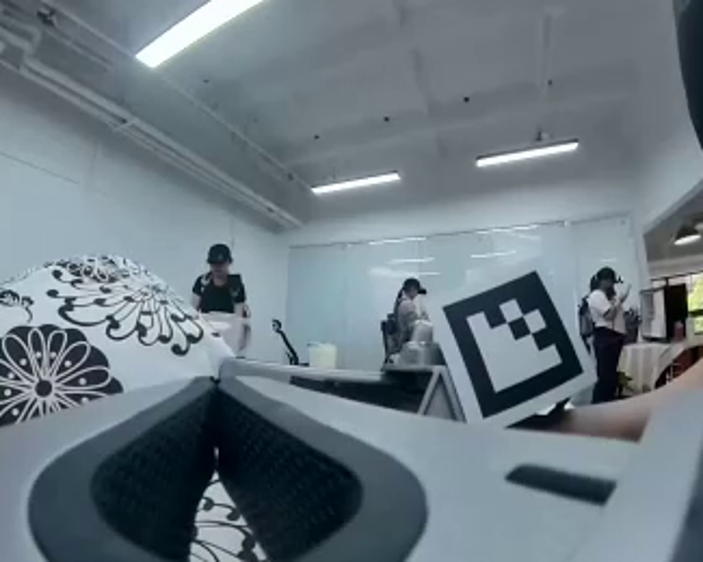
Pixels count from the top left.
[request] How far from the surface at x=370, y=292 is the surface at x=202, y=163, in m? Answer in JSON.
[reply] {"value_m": 3.16}
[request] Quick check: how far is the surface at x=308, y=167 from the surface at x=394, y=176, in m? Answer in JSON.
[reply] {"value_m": 1.80}
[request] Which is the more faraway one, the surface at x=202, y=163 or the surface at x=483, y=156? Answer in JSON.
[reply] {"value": "surface at x=483, y=156"}
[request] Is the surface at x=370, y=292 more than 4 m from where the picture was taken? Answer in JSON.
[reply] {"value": true}
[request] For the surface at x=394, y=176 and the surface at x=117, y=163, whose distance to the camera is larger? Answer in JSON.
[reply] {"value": "surface at x=394, y=176"}
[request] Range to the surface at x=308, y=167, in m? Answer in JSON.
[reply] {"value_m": 5.33}
